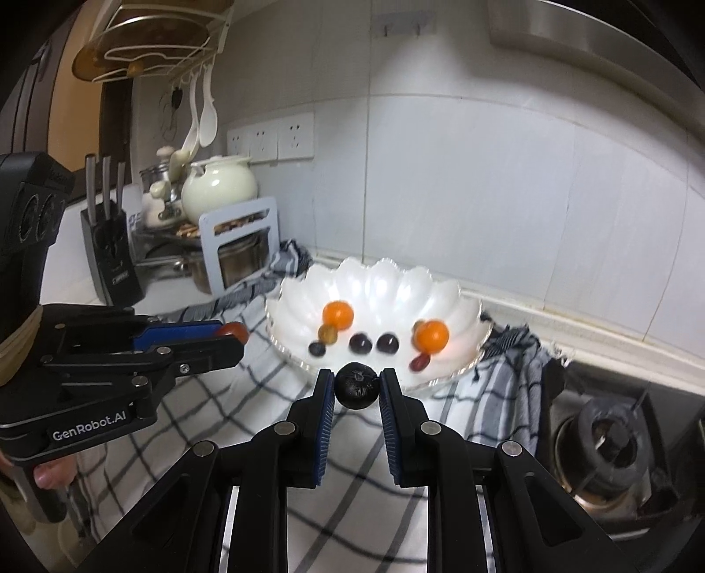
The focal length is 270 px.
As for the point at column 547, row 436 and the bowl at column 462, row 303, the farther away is the bowl at column 462, row 303.
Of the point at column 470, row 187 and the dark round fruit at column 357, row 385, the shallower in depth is the dark round fruit at column 357, row 385.
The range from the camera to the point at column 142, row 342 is one hundred thirteen millimetres.
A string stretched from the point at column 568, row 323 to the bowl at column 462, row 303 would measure two hundred seven millimetres.
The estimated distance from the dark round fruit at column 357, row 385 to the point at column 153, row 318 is one hundred twenty-four millimetres.
